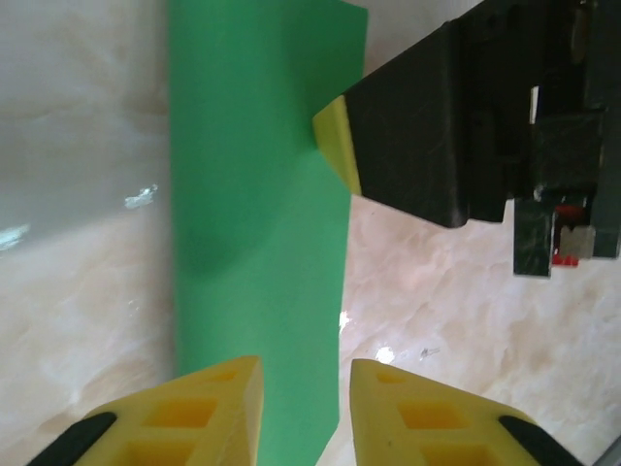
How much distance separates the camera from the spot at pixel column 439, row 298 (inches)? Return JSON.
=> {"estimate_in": 8.4}
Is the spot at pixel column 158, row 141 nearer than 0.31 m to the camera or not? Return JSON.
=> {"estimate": true}
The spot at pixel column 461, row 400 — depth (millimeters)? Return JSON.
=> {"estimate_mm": 69}
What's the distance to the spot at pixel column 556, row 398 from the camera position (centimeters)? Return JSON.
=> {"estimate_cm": 29.6}
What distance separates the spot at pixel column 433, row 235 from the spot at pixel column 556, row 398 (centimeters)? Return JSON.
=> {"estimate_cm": 20.4}
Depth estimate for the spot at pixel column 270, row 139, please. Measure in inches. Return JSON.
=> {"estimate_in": 6.0}
